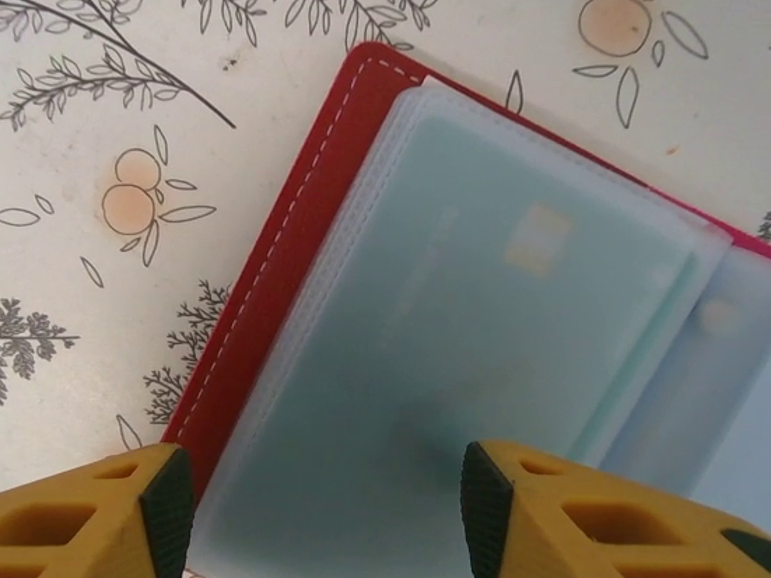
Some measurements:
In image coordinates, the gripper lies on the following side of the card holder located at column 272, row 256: right.
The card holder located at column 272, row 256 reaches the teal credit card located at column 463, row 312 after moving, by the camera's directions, 3 cm right, 1 cm down and 1 cm back.
